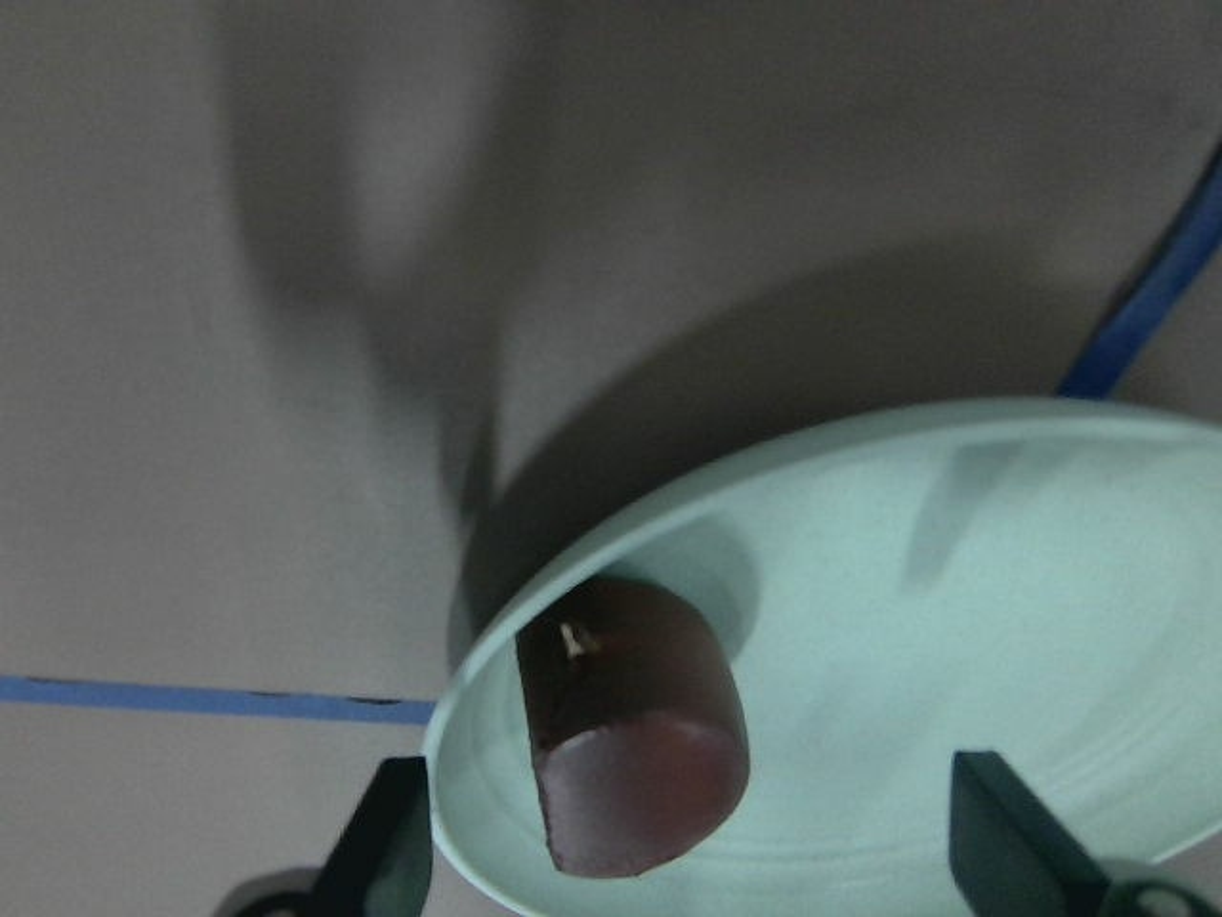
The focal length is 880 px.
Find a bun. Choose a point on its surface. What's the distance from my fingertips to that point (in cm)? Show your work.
Where the fingertips would meet: pixel (684, 778), depth ≈ 16.0 cm
Bun: pixel (632, 736), depth ≈ 14.4 cm
Ahead = object depth − fingertip depth = 14.4 − 16.0 = -1.6 cm
Right of the fingertips ≈ -1.0 cm
Down from the fingertips ≈ -1.3 cm
Straight-line distance = √(ahead² + right² + down²) = √((-1.6)² + (-1.0)² + (-1.3)²) = 2.3 cm
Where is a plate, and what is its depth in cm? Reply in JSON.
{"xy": [955, 631], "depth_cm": 19.3}
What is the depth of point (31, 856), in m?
0.238
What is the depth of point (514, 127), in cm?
11.7
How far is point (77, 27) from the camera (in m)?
0.105
